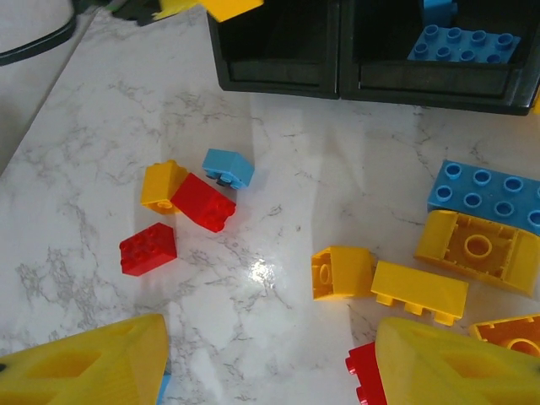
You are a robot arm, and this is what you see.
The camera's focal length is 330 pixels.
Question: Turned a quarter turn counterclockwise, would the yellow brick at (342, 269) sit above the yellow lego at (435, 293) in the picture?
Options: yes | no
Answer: no

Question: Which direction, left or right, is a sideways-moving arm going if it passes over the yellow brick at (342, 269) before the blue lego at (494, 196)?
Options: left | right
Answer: right

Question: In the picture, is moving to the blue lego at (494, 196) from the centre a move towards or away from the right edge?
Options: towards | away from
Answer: towards

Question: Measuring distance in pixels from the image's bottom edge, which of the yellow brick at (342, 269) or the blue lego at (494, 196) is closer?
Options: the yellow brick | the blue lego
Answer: the yellow brick

